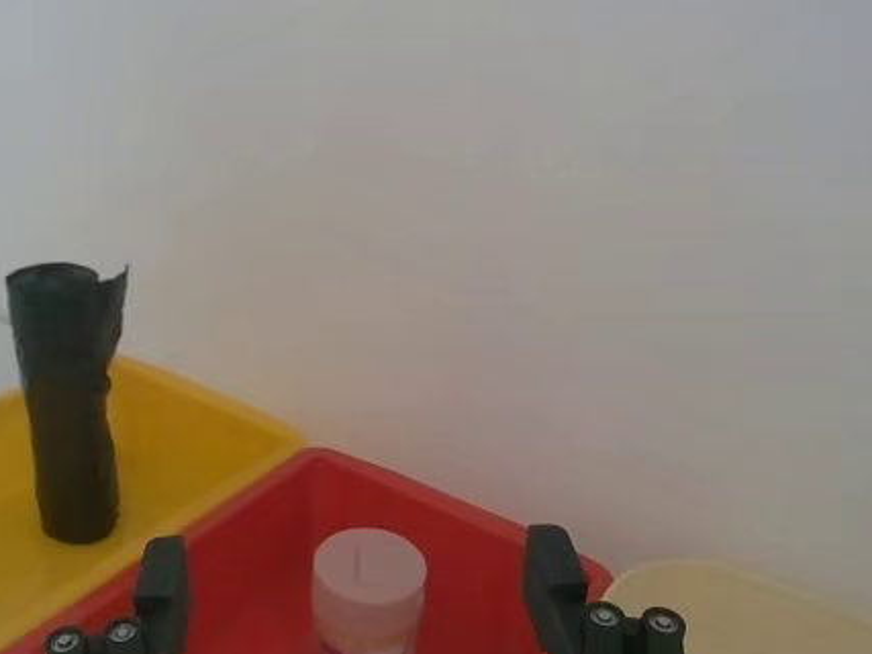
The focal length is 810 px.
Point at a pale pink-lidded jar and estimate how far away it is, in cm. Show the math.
Position in the image: (370, 577)
Edge pixels: (315, 625), (417, 625)
Apparent size = 417 − 315 = 102 px
Physical size ≈ 4.3 cm
Distance from the camera = focal length × physical size / apparent size = 810 × 4.3 / 102 = 34.1 cm
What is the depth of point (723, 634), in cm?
36.6
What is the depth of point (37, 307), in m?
0.38
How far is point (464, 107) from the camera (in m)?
0.42
